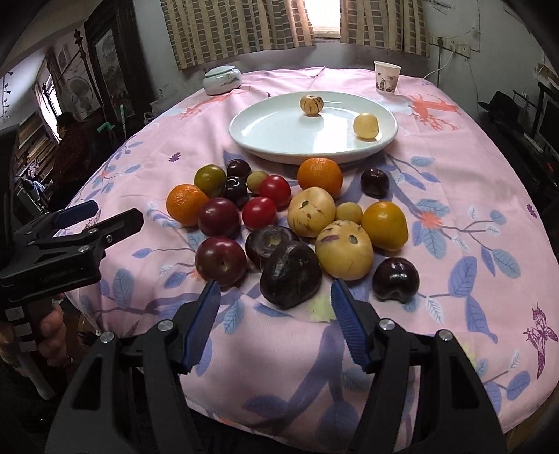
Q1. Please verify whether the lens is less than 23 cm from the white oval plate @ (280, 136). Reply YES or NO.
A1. NO.

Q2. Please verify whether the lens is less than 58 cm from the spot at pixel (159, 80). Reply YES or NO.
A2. NO.

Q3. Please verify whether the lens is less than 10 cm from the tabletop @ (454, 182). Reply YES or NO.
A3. NO.

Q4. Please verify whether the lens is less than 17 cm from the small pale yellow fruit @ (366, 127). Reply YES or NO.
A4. NO.

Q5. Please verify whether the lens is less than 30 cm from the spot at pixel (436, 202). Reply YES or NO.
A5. YES.

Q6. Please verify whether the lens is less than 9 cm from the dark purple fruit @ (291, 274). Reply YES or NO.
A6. NO.

